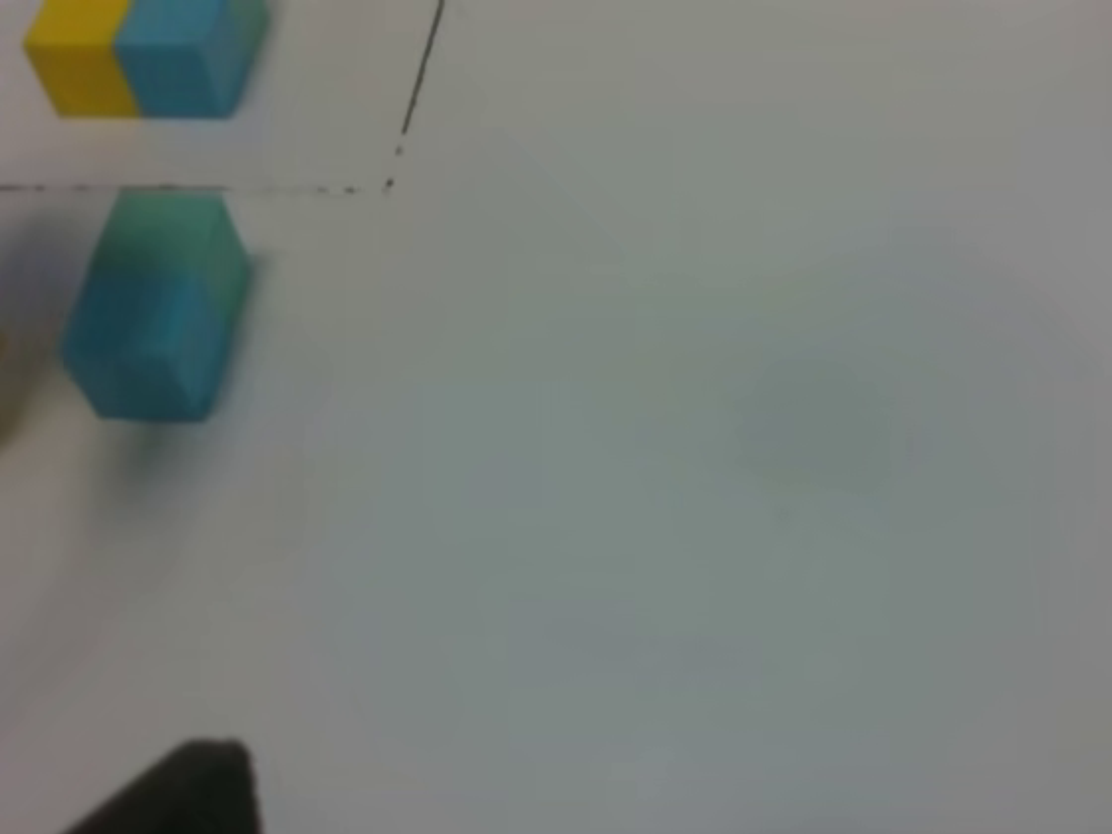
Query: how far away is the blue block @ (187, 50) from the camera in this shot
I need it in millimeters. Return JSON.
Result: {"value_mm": 511}
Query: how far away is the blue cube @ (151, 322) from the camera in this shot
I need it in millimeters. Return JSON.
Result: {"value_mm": 423}
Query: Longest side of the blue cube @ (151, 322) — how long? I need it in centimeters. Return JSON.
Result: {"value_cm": 8.9}
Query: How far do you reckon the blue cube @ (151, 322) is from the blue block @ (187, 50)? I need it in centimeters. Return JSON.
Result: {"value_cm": 15.4}
